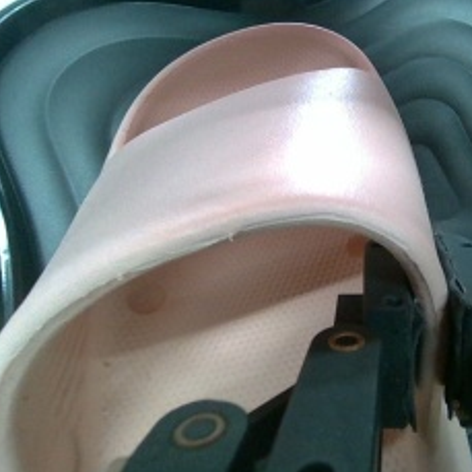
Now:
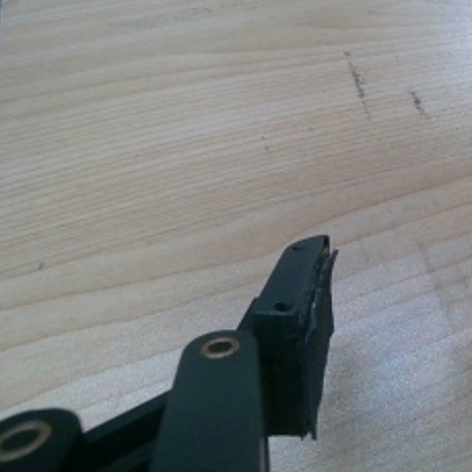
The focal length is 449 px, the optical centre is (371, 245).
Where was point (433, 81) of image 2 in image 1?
out of view
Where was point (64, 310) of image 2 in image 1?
out of view
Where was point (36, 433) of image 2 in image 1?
on the gripper
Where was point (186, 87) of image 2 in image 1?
out of view
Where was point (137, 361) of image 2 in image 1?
out of view
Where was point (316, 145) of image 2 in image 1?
out of view
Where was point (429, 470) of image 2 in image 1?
out of view
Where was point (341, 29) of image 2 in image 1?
out of view
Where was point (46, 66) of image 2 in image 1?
out of view
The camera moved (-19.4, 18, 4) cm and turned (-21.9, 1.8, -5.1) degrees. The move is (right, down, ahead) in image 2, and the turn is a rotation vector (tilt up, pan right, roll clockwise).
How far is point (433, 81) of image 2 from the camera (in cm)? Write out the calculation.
Same point in image 1: out of view, so can't triangulate
Depth ≈ 18.9 cm
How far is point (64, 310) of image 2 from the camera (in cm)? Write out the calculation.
Same point in image 1: out of view, so can't triangulate
Depth ≈ 14.2 cm
